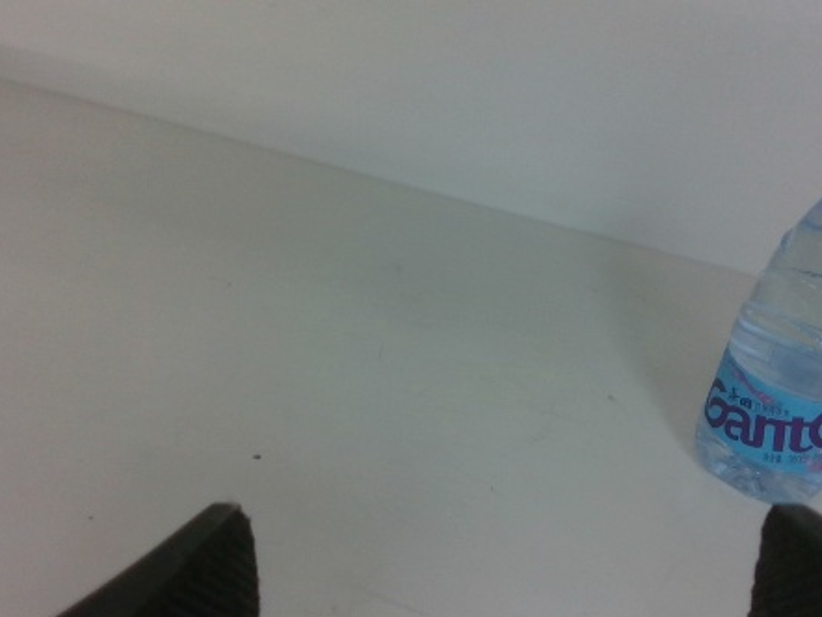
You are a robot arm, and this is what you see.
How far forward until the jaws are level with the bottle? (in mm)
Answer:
229 mm
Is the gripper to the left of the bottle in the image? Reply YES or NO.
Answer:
YES
